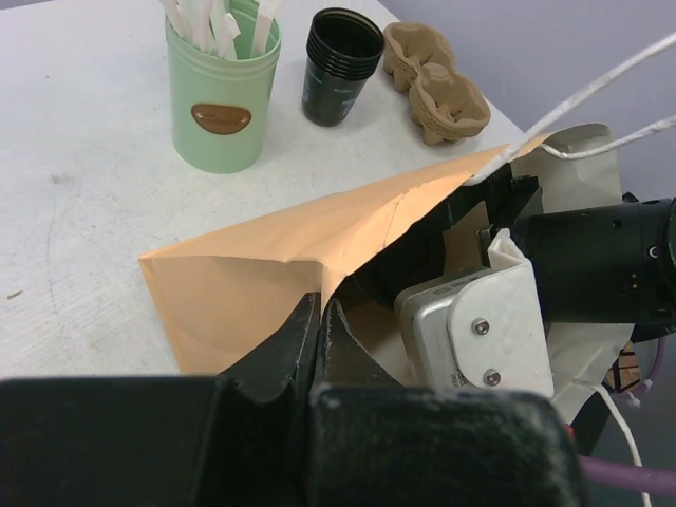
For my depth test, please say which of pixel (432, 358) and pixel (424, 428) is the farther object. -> Pixel (432, 358).
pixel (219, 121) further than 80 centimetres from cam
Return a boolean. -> False
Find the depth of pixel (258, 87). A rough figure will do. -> 40 centimetres.
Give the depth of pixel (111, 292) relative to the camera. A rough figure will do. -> 39 centimetres.
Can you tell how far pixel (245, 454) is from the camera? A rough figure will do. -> 5 centimetres.
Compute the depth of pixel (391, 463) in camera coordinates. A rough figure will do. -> 3 centimetres.
